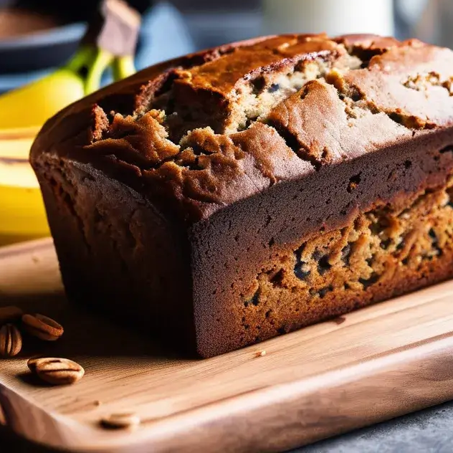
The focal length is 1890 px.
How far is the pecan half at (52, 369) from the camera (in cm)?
98.3
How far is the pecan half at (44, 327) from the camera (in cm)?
104.1
